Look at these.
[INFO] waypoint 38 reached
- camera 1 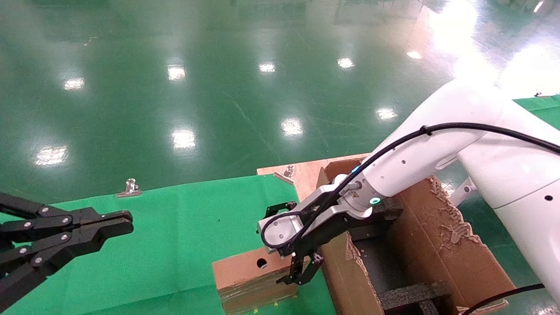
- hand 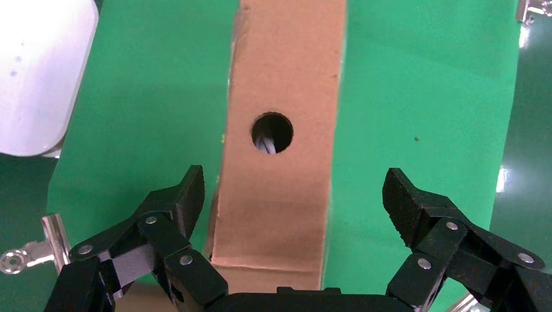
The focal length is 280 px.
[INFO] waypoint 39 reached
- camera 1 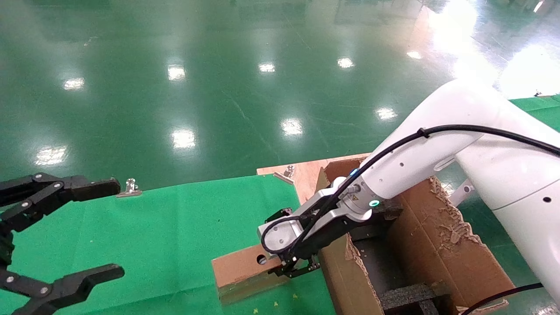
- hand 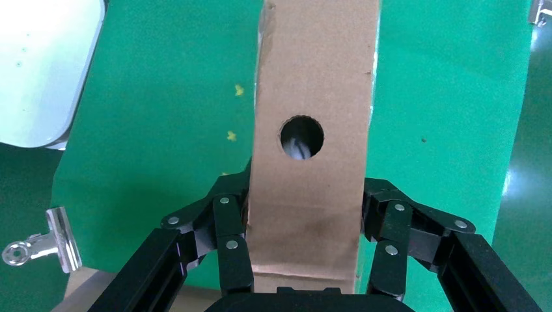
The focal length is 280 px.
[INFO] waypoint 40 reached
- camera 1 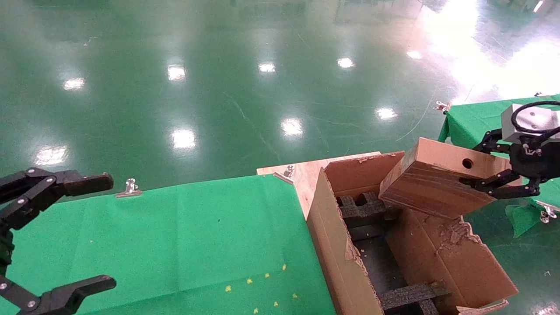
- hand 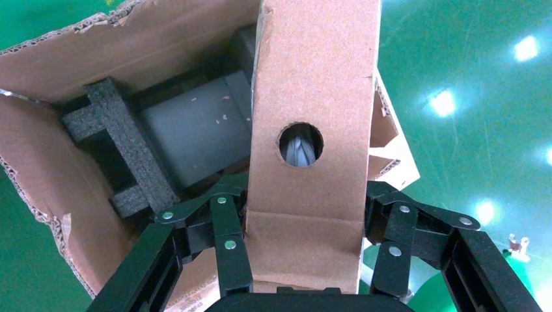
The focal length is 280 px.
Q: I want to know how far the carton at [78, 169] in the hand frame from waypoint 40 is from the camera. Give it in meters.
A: Roughly 0.396 meters
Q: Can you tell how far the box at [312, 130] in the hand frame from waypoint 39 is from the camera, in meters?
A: Roughly 0.120 meters
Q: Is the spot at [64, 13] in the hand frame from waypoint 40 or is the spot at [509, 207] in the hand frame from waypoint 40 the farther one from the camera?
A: The spot at [509, 207] in the hand frame from waypoint 40
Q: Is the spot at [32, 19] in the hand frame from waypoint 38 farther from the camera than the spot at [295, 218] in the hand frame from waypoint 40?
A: Yes
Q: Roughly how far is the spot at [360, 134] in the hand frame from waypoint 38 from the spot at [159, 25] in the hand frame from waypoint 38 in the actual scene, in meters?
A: Roughly 0.313 meters
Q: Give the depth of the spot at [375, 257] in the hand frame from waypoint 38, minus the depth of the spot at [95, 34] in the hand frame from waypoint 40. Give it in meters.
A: 0.100 meters
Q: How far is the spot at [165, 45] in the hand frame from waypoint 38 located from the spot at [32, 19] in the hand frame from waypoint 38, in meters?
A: Roughly 0.173 meters
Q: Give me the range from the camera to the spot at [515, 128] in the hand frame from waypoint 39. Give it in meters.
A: Roughly 0.409 meters
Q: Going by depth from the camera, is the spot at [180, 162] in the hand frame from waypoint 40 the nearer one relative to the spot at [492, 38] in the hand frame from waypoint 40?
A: Yes
